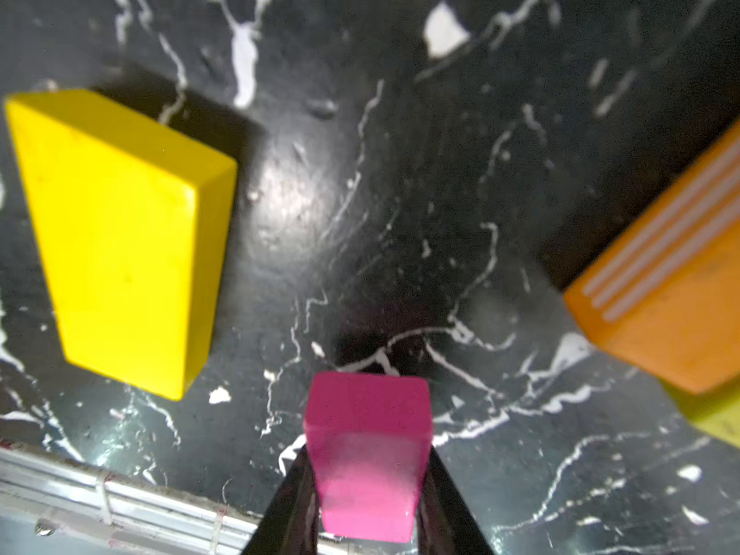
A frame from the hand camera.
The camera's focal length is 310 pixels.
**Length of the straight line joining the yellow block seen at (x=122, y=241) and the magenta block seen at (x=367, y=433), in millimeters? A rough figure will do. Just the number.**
60

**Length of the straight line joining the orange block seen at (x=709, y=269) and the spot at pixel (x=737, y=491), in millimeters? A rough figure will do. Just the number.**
109

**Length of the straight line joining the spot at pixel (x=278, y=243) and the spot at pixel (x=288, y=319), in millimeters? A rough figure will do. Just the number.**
21

